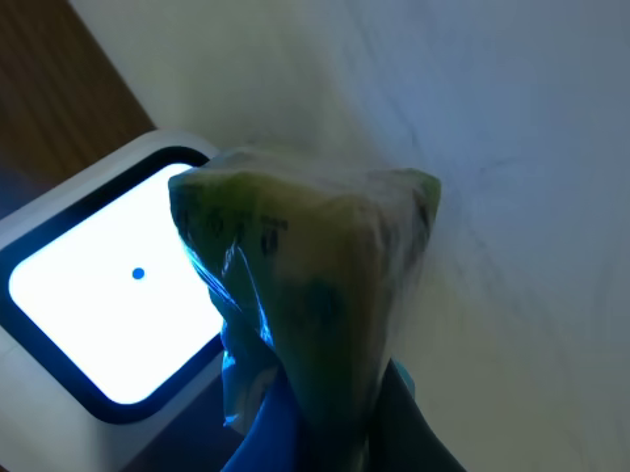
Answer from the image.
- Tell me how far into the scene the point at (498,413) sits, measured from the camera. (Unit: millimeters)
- 236 mm
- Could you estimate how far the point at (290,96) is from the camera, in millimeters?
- 207 mm
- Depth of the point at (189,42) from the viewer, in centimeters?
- 22.2 cm
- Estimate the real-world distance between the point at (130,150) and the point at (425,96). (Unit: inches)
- 4.6 in
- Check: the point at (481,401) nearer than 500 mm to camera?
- yep
